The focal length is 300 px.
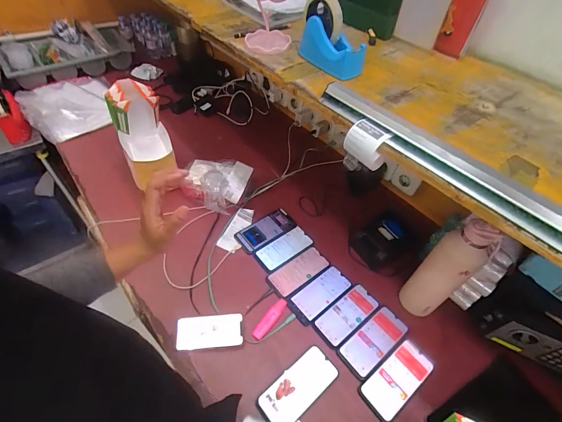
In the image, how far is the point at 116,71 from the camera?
4.191ft

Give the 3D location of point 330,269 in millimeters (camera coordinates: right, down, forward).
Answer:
(127, 152, 771)

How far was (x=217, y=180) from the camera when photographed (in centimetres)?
74.8

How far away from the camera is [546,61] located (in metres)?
0.593

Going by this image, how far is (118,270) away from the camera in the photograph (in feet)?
1.537

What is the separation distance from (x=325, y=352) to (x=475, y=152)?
0.482m

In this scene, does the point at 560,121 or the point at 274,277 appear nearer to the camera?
the point at 560,121

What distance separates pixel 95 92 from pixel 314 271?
113.0 centimetres

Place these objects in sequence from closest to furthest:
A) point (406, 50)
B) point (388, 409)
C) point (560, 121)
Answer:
point (560, 121), point (388, 409), point (406, 50)

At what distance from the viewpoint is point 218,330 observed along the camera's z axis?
25.63 inches

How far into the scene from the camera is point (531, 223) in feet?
1.171

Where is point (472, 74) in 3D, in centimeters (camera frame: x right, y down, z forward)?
(38.6, -27.6, 60.4)

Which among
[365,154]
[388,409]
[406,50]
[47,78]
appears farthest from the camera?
[47,78]

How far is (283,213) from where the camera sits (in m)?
0.885

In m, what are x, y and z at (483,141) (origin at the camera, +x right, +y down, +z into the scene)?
(0.314, -0.107, 0.464)

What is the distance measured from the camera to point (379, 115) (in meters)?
0.466

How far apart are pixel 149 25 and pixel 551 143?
5.006 feet

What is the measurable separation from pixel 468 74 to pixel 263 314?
66.6cm

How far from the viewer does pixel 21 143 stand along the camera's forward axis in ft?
3.562

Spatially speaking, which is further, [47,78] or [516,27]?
[47,78]

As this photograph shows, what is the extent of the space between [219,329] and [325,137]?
70.4 cm

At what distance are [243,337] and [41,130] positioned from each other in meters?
1.012

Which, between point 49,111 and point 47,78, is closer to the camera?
point 49,111
